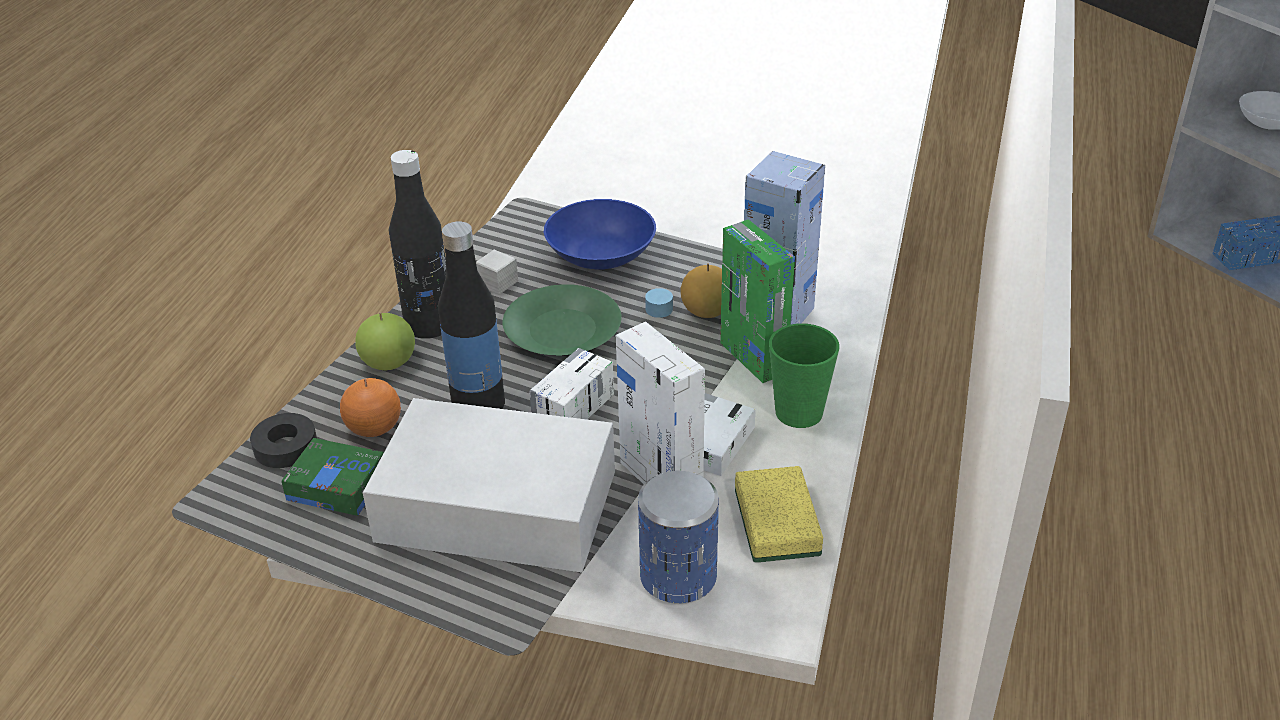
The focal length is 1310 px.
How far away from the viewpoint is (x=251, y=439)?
55.33 inches

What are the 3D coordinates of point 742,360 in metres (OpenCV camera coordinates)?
(0.119, 0.001, 1.518)

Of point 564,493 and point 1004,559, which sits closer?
point 1004,559

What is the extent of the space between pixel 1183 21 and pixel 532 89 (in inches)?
69.05

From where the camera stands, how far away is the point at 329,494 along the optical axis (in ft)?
4.364

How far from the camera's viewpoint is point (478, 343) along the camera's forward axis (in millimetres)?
1389

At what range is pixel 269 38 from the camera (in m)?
3.675

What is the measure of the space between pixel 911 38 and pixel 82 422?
162.2cm

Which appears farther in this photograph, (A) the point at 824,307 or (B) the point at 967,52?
(B) the point at 967,52

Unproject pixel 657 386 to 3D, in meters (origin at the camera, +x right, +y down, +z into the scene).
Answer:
(0.017, 0.025, 1.257)

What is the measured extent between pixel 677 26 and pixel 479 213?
0.827 m

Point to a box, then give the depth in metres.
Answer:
(574, 387), 1.418 metres

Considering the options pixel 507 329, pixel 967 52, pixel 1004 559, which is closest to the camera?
pixel 1004 559

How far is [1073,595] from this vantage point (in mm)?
2021

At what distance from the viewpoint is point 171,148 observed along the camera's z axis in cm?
318.7

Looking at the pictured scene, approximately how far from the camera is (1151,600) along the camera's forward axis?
6.596 feet

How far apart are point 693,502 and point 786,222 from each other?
0.414m

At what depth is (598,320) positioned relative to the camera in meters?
1.583
